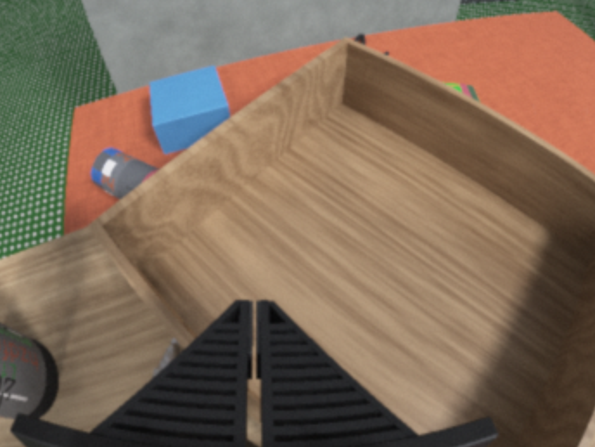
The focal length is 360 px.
(1) How far away does pixel [542, 302] sit from the point where this was shot? (in centimeters)
Solution: ~21.0 cm.
(2) What is the Euclidean distance between the battery located at [120, 172] and the bin located at [407, 269]? (in centimeters)
Solution: ~20.2 cm.
(3) Find the distance between the block located at [187, 108] and the camera. (in centimeters)
Solution: ~25.6 cm.
